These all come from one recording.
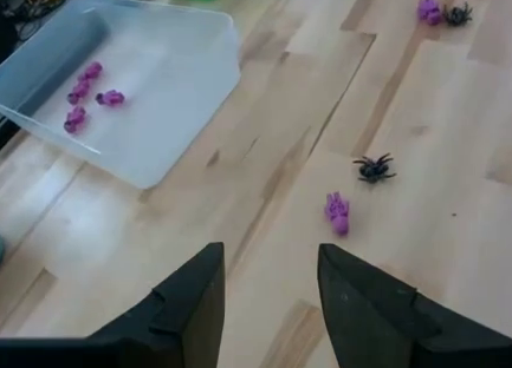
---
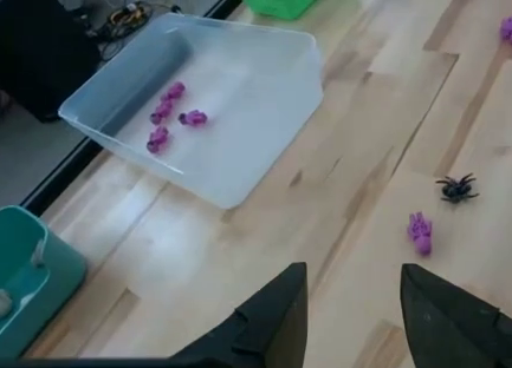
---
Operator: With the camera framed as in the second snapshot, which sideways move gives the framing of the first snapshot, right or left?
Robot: Right
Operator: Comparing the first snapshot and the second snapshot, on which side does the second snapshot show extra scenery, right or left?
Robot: Left
